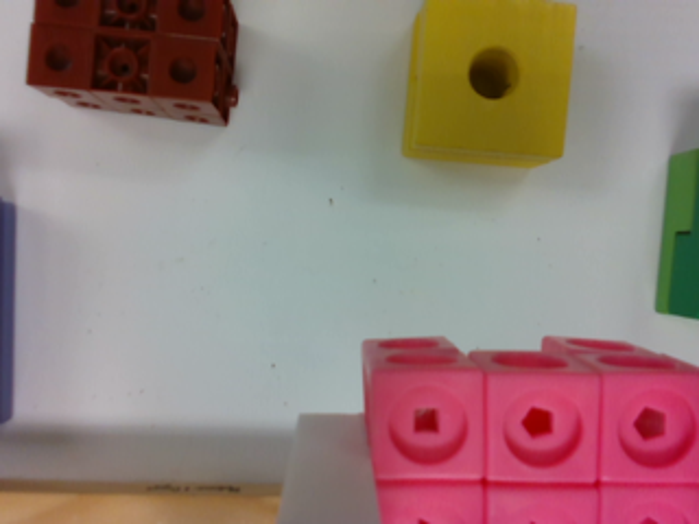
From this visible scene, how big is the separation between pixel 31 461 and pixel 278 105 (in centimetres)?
15.8

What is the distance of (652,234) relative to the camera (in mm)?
256

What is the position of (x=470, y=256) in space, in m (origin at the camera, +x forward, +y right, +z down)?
(0.252, 0.045, -0.001)

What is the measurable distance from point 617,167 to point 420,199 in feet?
0.247

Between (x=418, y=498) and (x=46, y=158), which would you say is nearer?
(x=418, y=498)

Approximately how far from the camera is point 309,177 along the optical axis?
24.8 cm

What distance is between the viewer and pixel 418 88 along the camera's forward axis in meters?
0.221

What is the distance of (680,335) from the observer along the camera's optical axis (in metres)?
0.257

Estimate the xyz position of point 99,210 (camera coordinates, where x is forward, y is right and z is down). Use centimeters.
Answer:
(24.4, -9.1, -1.8)

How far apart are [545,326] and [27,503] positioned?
0.193 m

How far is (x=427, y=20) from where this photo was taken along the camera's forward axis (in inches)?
8.62

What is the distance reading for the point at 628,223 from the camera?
0.837 feet

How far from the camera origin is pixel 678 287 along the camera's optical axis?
24.1 cm

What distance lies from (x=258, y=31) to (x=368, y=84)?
4.4cm

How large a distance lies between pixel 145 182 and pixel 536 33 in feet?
0.475

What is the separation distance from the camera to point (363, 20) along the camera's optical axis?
24.7 cm

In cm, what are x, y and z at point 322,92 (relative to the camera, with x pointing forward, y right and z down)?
(24.7, -1.1, -6.2)

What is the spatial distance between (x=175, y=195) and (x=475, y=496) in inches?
6.94

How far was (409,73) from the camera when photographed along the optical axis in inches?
9.66

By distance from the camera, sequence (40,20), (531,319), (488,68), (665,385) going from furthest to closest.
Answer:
(531,319), (488,68), (40,20), (665,385)

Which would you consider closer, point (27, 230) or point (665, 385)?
point (665, 385)

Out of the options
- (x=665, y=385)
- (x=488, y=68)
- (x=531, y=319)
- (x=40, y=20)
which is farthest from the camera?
(x=531, y=319)
